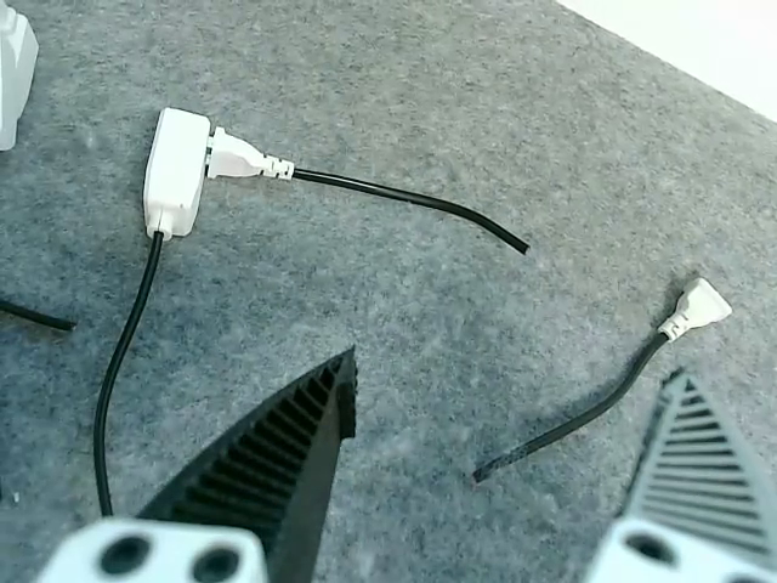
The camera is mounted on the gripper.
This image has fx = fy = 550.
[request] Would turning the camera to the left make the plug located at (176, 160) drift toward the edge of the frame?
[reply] No.
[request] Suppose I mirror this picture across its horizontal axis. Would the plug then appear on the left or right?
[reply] Left.
